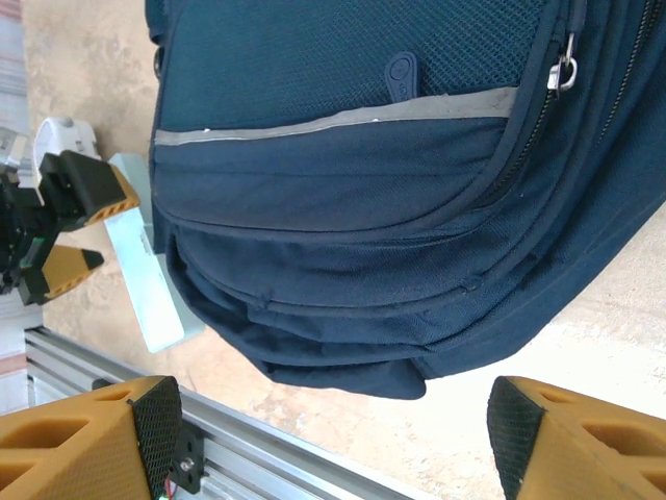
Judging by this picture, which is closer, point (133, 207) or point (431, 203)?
point (431, 203)

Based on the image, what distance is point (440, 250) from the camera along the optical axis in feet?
0.53

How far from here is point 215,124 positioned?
0.746ft

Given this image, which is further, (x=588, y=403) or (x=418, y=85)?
(x=418, y=85)

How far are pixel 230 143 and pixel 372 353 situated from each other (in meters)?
0.13

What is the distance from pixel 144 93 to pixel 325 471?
389mm

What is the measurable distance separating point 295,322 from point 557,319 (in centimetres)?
14.3

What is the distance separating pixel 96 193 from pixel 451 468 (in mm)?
328

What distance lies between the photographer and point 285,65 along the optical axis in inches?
7.79

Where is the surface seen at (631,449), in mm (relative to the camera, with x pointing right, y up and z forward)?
(52, -35, 70)

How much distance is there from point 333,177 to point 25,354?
695 millimetres

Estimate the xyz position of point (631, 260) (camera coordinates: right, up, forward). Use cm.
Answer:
(15.0, -0.7, 20.3)

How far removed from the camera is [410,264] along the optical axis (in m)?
0.17

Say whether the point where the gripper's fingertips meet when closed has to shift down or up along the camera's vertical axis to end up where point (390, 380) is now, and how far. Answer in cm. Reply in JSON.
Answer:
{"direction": "down", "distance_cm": 3.7}

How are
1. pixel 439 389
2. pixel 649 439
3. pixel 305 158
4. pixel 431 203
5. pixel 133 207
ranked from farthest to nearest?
pixel 133 207 > pixel 439 389 > pixel 305 158 > pixel 431 203 > pixel 649 439

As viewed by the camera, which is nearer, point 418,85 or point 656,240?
point 418,85

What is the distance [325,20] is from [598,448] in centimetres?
18.6

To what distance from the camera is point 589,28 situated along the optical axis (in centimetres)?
13.8

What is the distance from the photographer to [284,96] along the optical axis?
19.9 centimetres

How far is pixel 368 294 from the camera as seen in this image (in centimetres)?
17.7

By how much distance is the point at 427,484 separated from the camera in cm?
27.8

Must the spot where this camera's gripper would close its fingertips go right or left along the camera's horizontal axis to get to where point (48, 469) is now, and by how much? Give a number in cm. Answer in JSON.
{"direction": "left", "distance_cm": 4.0}

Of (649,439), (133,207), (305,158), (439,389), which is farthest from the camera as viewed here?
(133,207)

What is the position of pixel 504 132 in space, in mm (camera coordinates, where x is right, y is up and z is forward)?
(58, 38, 137)

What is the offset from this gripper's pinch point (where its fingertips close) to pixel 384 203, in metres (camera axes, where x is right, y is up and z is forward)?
(0.021, 0.051, 0.069)

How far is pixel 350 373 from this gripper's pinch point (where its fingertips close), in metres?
0.13

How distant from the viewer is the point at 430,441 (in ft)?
0.90
